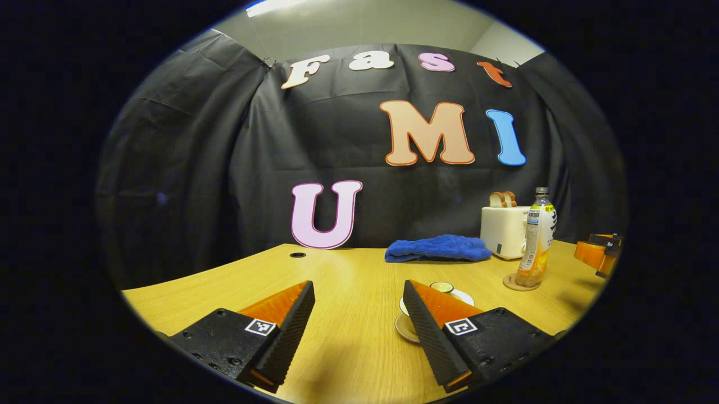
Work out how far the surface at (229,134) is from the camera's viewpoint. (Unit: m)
Roughly 0.552 m

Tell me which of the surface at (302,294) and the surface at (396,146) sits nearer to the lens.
The surface at (302,294)

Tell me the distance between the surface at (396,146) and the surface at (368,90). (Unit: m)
Roughly 0.352 m

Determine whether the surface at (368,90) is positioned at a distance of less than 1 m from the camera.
Yes

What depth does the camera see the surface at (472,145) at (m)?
Roughly 0.574 m

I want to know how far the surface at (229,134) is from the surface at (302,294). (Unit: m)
Roughly 0.778 m

